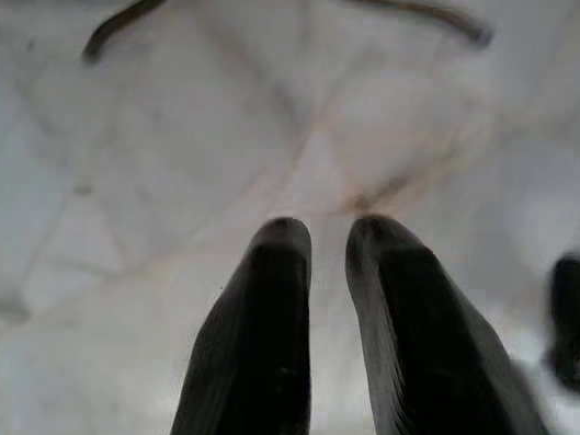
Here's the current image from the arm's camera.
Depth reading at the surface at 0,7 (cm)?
The camera is 82.4 cm from the surface at 0,7.
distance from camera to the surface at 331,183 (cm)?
Roughly 67.8 cm from the viewpoint.
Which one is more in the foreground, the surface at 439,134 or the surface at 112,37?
The closer one is the surface at 439,134.
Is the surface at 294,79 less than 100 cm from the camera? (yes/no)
yes
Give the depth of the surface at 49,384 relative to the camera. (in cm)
The surface at 49,384 sits about 75.9 cm away.
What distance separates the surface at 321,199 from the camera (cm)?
About 68.0 cm.
